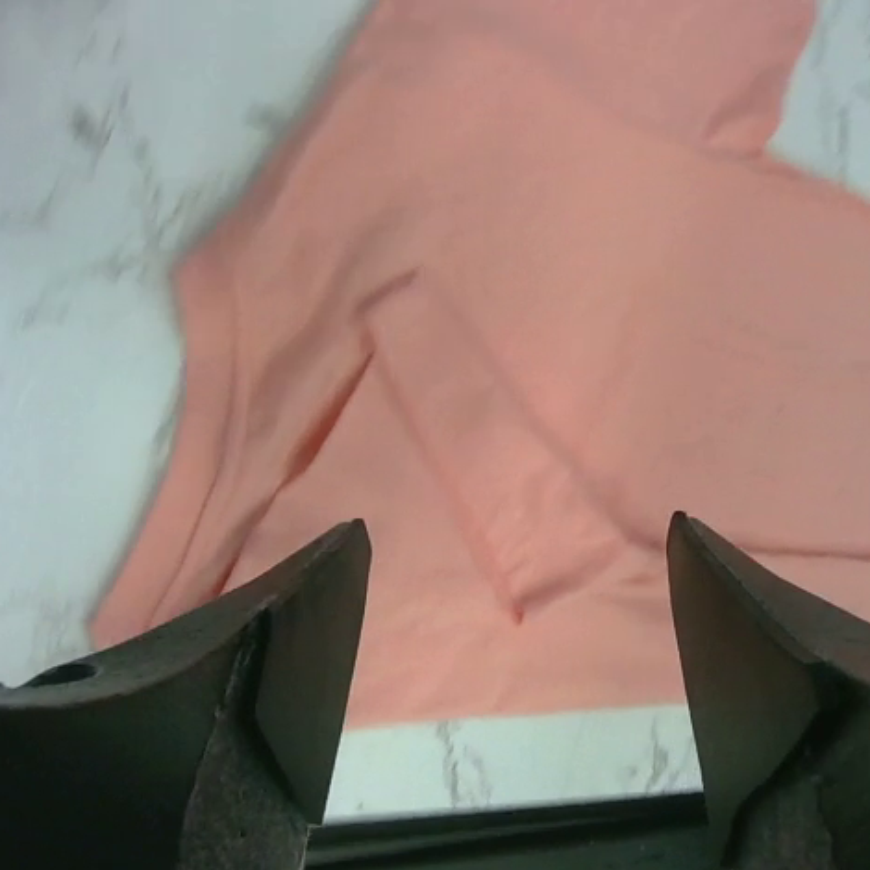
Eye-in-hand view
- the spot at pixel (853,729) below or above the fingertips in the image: below
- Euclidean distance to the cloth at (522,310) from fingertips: 224 mm
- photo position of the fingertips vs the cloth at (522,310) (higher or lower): lower
